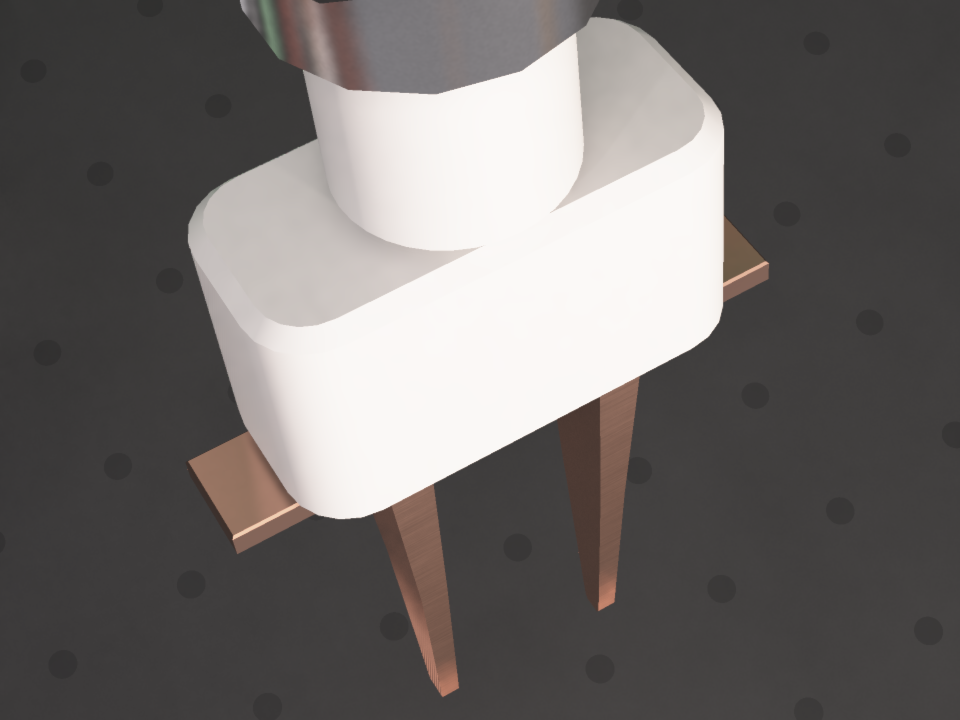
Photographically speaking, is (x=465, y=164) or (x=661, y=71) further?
(x=661, y=71)

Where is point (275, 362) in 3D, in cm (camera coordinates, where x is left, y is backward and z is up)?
(3.5, -35.9, 0.0)

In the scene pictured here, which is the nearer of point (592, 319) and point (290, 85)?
point (592, 319)

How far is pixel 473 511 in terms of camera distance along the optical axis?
691mm

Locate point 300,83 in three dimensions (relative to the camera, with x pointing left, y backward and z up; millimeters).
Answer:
(64, -743, 99)

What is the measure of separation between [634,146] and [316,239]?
6.0cm

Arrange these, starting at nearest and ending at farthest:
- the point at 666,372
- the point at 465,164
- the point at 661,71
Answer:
the point at 465,164 → the point at 661,71 → the point at 666,372

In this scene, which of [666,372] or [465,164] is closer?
[465,164]

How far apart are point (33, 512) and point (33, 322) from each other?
0.07 m

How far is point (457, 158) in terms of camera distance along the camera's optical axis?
13.41 inches

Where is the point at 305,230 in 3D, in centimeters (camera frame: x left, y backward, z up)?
(3.1, -36.8, 2.3)

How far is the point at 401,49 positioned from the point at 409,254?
5.8cm

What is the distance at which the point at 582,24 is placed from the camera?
0.32 metres

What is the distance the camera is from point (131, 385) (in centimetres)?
70.5

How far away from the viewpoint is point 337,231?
1.205 feet

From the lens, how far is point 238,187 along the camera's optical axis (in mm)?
376

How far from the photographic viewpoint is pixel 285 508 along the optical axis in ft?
1.32

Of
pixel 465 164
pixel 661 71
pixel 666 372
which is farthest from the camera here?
pixel 666 372

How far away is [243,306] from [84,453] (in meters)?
0.35

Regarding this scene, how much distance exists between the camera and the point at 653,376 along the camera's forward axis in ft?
2.32

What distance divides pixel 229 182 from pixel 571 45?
72mm

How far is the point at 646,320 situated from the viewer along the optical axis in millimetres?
398

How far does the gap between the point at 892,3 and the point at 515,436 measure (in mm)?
407
